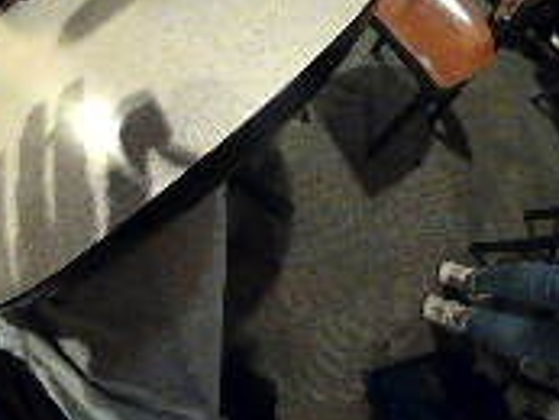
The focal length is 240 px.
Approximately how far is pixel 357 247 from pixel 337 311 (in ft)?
1.10

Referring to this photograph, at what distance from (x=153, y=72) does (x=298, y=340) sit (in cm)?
127.9

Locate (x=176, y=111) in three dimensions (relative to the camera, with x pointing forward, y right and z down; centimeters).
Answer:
(6.7, -3.2, -3.0)

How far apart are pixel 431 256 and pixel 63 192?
151.4cm

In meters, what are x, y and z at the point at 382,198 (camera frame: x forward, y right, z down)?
(1.199, 0.530, -0.051)

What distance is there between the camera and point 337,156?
1.17 m

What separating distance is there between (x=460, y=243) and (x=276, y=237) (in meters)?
1.11

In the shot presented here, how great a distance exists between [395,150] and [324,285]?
79.7 cm

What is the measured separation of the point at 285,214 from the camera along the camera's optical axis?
1.12 meters

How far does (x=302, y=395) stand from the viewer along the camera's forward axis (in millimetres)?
1132

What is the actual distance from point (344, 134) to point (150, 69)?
121.8 cm

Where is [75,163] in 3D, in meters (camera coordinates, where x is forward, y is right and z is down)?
(0.067, -0.070, -0.014)

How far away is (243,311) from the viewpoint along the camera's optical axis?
3.601 ft

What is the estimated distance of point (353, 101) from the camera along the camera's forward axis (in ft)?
3.91

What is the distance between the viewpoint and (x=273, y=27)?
0.07m

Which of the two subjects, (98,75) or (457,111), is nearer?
(98,75)

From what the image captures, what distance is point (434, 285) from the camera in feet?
4.04

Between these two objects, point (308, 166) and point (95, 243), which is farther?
point (308, 166)

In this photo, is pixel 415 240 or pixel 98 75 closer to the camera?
pixel 98 75

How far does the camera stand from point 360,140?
1.19m

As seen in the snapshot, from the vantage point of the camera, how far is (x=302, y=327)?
1.14 m
